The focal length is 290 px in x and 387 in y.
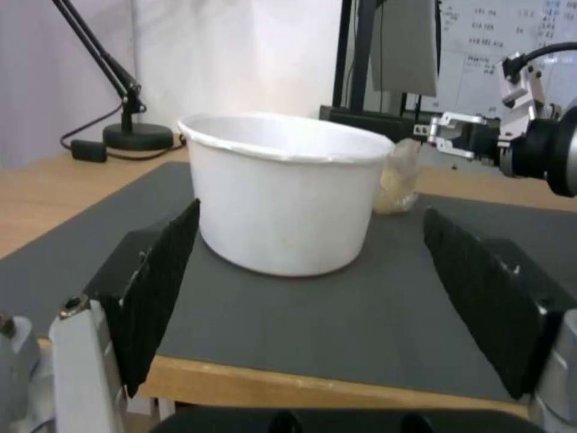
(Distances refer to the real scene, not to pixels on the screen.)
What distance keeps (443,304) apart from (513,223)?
0.29 metres

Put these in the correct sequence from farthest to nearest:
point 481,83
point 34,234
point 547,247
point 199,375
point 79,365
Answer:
1. point 481,83
2. point 547,247
3. point 34,234
4. point 199,375
5. point 79,365

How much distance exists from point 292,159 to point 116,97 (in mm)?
736

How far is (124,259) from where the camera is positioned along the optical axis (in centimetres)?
9.0

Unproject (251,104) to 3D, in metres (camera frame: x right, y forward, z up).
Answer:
(-0.102, 0.800, 0.225)

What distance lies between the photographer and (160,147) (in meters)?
0.65

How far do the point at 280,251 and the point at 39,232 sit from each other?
0.25m

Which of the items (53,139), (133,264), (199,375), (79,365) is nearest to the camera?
(79,365)

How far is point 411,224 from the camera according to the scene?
0.43m

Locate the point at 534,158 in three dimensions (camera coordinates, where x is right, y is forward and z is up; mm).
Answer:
(266, 318, 46)

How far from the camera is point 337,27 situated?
0.75 metres

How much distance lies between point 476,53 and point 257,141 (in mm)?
3015

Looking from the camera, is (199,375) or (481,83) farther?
(481,83)

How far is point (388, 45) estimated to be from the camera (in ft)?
6.04

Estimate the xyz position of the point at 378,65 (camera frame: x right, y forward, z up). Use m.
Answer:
(0.600, 1.974, 0.752)

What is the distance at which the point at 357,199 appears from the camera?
27.4cm

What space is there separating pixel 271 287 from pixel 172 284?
16.8 centimetres

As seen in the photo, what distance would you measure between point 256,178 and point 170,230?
0.14m

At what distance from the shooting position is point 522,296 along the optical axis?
0.251ft

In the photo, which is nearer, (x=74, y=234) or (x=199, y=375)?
(x=199, y=375)

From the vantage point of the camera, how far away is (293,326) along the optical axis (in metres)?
0.23

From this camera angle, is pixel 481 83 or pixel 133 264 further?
pixel 481 83

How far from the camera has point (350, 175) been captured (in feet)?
0.83
